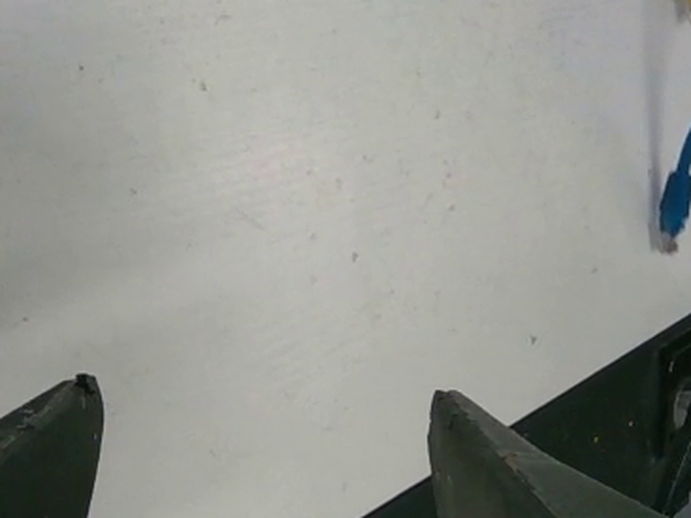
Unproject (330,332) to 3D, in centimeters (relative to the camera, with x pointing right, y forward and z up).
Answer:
(-0.6, 28.5, -2.6)

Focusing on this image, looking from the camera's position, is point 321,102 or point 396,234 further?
point 396,234

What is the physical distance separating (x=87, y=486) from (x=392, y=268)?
17.5 centimetres

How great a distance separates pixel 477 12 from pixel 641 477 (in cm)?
29.9

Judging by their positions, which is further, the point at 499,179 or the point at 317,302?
the point at 499,179

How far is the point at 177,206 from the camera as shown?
23.3 centimetres

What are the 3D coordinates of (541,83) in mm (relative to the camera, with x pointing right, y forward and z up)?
(78, 337, 70)

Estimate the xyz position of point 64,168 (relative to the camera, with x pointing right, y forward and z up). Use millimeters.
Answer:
(-73, 208, 23)

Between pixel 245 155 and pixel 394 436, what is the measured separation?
0.441ft

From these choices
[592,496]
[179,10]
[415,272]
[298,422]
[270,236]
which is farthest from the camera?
[415,272]

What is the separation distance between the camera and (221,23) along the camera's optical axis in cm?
23.2

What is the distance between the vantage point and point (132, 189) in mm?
223

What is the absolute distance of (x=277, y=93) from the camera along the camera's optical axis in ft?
0.82

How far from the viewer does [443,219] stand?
313mm

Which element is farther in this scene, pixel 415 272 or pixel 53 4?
pixel 415 272

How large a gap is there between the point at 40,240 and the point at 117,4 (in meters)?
0.06

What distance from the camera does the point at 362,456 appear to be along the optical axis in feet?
1.01

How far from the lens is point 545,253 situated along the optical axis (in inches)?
14.30

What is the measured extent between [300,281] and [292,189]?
0.03 m

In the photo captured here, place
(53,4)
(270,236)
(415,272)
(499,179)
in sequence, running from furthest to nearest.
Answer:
(499,179) → (415,272) → (270,236) → (53,4)

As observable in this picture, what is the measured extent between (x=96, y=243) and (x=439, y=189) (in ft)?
0.45

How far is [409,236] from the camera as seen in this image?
0.30 meters

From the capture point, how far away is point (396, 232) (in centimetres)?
29.6
